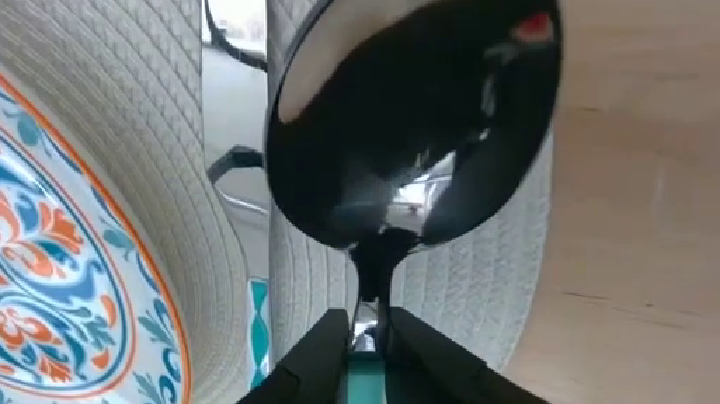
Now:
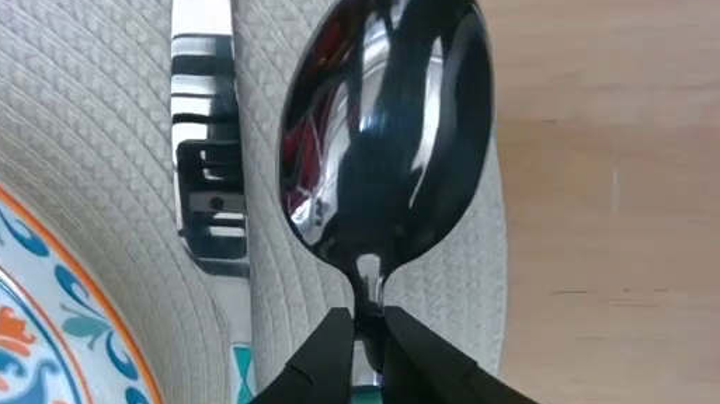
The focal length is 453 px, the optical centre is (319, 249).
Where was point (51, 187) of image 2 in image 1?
[94, 104]
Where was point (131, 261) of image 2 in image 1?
[165, 184]
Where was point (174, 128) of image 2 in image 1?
[204, 59]
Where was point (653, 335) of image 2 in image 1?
[706, 351]
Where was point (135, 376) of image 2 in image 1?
[159, 292]
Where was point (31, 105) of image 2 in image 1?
[73, 22]
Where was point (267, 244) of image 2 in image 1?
hidden
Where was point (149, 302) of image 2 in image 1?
[181, 224]
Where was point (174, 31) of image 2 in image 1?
out of view
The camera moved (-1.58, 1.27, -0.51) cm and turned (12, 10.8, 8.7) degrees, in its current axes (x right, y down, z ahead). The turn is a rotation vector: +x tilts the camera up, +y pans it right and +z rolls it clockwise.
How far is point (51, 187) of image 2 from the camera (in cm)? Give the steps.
Same point in image 1: (94, 104)
Lens distortion: small
With the camera's turn undone = (94, 104) rotated by (-12, -10.8, -8.7) degrees = (-28, 237)
Disparity in x = -28 - 51 = -79 px
Pixels from centre = -28 - 319 = -347 px
Depth = (focal length * move right - pixels from centre * move ahead) / disparity = (453 * (-1.58) - (-347) * (-0.51)) / (-79) = (-715.74 - 176.97) / (-79) = -892.71 / (-79) = 11.3 cm
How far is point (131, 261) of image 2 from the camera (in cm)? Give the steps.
Same point in image 1: (165, 184)
Lens distortion: small
With the camera's turn undone = (165, 184) rotated by (-12, -10.8, -8.7) degrees = (61, 311)
Disparity in x = 61 - 131 = -70 px
Pixels from centre = 61 - 319 = -258 px
Depth = (focal length * move right - pixels from centre * move ahead) / disparity = (453 * (-1.58) - (-258) * (-0.51)) / (-70) = (-715.74 - 131.58) / (-70) = -847.32 / (-70) = 12.1 cm
